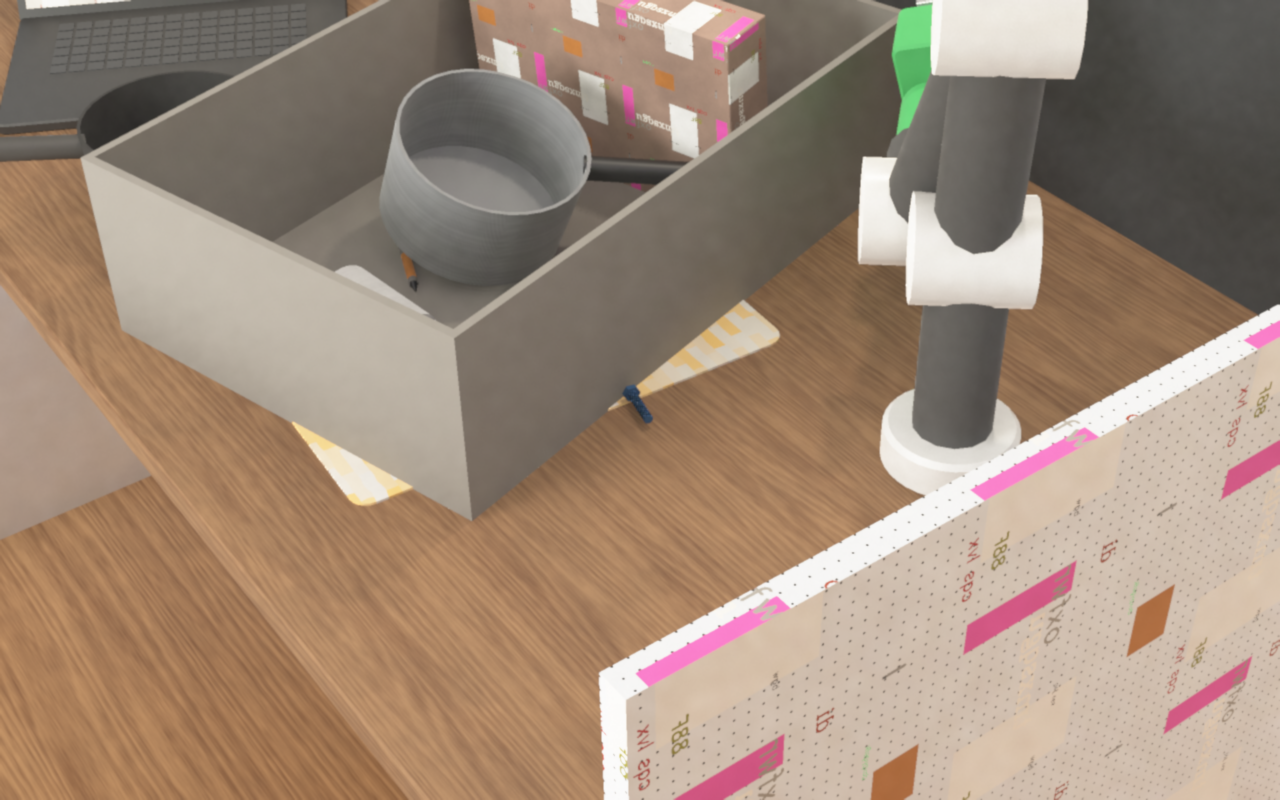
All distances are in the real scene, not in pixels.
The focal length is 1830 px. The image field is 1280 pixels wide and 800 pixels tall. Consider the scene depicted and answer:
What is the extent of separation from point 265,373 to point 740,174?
413mm

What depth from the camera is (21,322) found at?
7.767 feet

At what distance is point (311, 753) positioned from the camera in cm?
221.6

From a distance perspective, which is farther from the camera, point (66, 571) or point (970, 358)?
point (66, 571)

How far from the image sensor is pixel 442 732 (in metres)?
1.203

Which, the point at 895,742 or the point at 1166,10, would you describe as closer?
the point at 895,742

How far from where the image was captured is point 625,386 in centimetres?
146.9

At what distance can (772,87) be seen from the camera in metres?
1.759

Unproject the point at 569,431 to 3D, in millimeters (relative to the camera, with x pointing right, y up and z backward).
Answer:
(-55, -25, -1426)

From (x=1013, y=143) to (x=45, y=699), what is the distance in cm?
158.0

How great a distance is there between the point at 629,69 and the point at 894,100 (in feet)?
0.802

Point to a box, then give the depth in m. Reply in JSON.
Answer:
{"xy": [634, 68], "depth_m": 1.618}

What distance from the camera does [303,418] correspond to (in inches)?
56.74

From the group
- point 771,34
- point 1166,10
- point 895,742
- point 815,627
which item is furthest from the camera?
point 771,34

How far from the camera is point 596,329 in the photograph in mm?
1401

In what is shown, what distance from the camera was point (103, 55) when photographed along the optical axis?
6.283 ft

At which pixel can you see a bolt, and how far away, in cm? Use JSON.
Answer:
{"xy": [637, 402], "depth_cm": 145.2}

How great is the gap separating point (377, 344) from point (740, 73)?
0.438 metres

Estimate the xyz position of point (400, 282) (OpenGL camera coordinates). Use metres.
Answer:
(-0.209, 0.103, -1.601)
